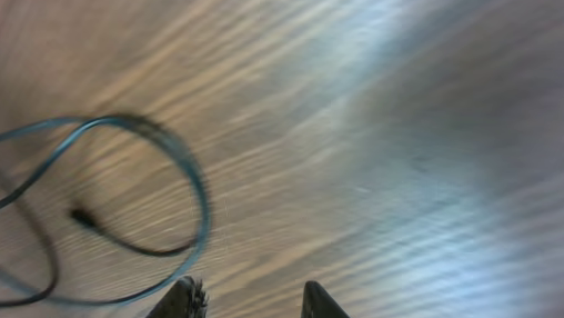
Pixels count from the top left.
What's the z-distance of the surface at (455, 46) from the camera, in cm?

The surface at (455, 46) appears at a camera distance of 18 cm.

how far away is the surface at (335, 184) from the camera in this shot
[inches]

In this image, the depth of the surface at (335, 184) is roughly 9 in.

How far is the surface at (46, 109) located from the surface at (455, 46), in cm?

The estimated distance from the surface at (455, 46) to the surface at (46, 109) is 29 cm.

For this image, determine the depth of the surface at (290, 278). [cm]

The surface at (290, 278) lies at roughly 26 cm from the camera.

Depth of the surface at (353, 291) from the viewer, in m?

Looking through the camera, the surface at (353, 291) is about 0.25 m away.

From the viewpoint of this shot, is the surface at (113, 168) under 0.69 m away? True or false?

true

